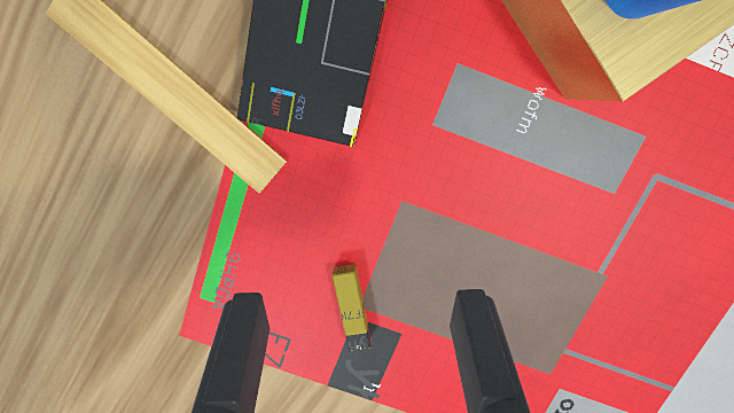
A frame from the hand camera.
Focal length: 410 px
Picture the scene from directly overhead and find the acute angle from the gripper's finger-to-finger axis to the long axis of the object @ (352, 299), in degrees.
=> ~80°
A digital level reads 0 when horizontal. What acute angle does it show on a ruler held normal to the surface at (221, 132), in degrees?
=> ~90°
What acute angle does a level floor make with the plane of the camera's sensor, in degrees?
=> ~16°
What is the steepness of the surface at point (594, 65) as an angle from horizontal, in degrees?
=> ~89°
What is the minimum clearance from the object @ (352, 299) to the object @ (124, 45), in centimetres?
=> ~7 centimeters
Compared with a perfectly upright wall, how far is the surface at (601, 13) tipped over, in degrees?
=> ~90°
